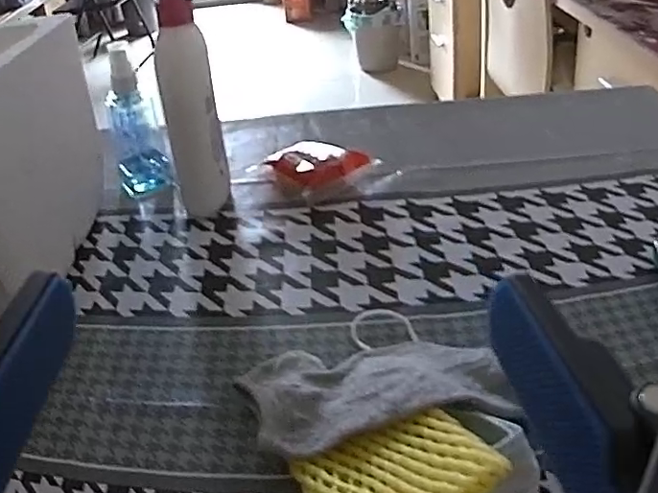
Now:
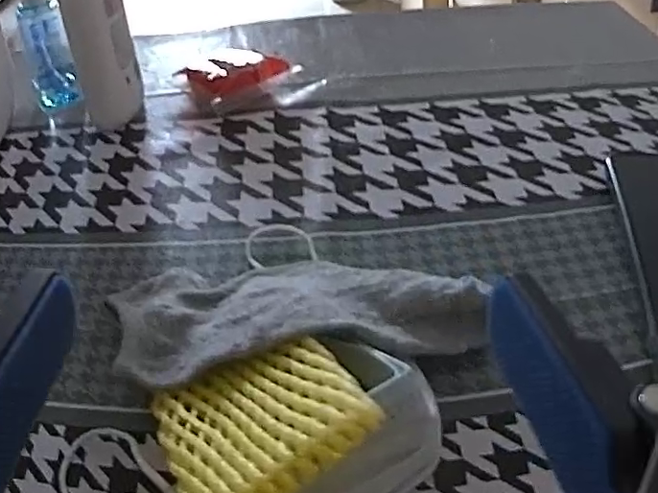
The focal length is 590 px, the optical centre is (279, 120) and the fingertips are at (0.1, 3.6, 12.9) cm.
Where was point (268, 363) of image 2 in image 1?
[400, 431]
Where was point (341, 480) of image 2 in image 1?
out of view
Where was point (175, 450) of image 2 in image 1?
out of view
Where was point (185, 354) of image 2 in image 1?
[320, 427]
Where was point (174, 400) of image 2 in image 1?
[313, 466]
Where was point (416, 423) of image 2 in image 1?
[524, 472]
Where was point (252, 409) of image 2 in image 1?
[395, 468]
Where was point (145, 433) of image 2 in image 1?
out of view
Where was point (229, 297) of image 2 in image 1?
[350, 376]
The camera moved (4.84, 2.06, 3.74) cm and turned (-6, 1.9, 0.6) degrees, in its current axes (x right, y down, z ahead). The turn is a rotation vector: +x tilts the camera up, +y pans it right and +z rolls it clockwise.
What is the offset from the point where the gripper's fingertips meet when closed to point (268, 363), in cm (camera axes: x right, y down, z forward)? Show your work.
Same point in image 1: (400, 431)
Lens distortion: too large to triangulate
Depth ~ 19.4 cm
Right of the camera ~ -0.4 cm
Down from the camera ~ 8.5 cm
From the fingertips = (right, down, depth) - fingertips = (-0.4, 8.5, 19.4) - (0.1, 3.6, 12.9) = (-0.5, 4.9, 6.5) cm
Between the fingers? no
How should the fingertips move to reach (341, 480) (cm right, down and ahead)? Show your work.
Same point in image 1: out of view, so can't triangulate
Depth ~ 15.7 cm
Right of the camera ~ 1.9 cm
Down from the camera ~ 11.1 cm
From the fingertips = (right, down, depth) - fingertips = (1.9, 11.1, 15.7) - (0.1, 3.6, 12.9) = (1.8, 7.5, 2.8) cm
Between the fingers? no
